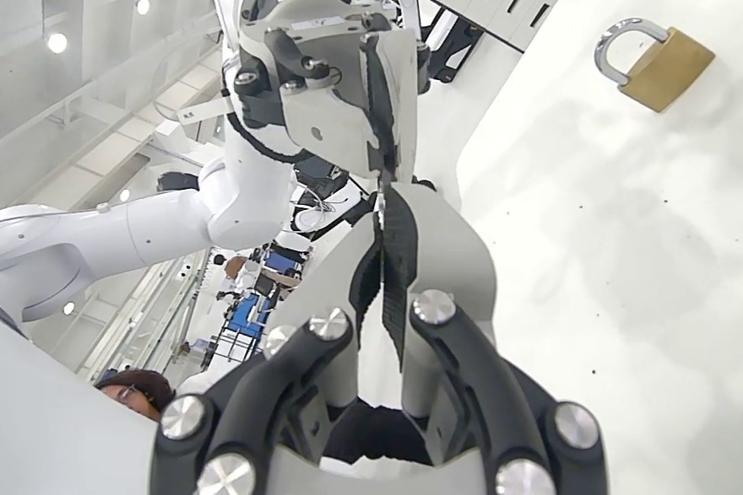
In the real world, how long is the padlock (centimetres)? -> 6.1
